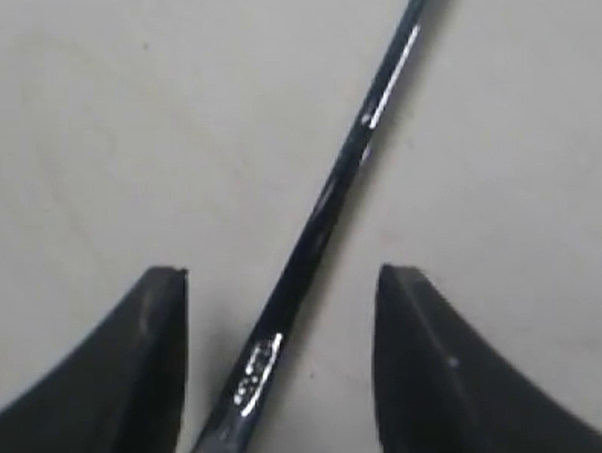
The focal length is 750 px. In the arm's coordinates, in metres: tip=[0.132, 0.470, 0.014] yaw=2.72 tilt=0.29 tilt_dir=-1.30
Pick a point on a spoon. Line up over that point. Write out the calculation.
Spoon: at (368, 124)
Going straight down, the gripper lands at: (300, 281)
Error right in the picture ~ 0.011 m
Error up in the picture ~ 0.029 m
Picture right, in the arm's axes = (cos(yaw), sin(yaw)) = (cos(2.72), sin(2.72)) = (-0.912, 0.409)
Picture up, in the arm's axes = (-sin(yaw), cos(yaw)) = (-0.409, -0.912)
Move = error right * picture right + error up * picture up = 0.011 * (-0.912, 0.409) + 0.029 * (-0.409, -0.912) = (-0.022, -0.022) m
Target = tip + move = (0.132, 0.470) + (-0.022, -0.022) = (0.110, 0.448) m
Length of the move = sqrt((-0.022)**2 + (-0.022)**2) = 0.031 m
Lined up already (within 0.02 m)? 0.031 >= 0.02, so no
